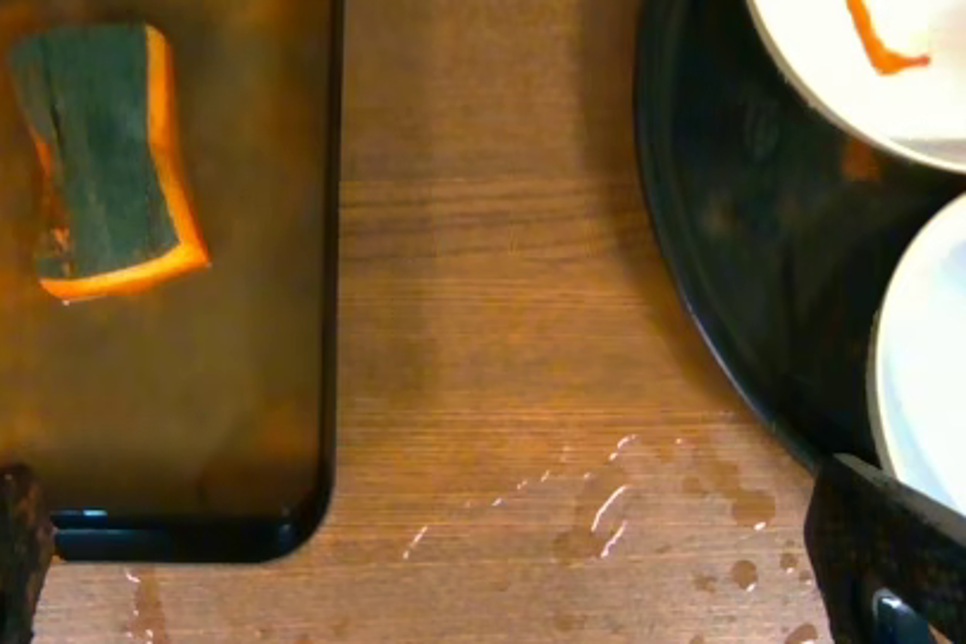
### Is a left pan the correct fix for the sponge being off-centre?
yes

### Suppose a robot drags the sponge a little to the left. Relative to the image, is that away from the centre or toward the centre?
away from the centre

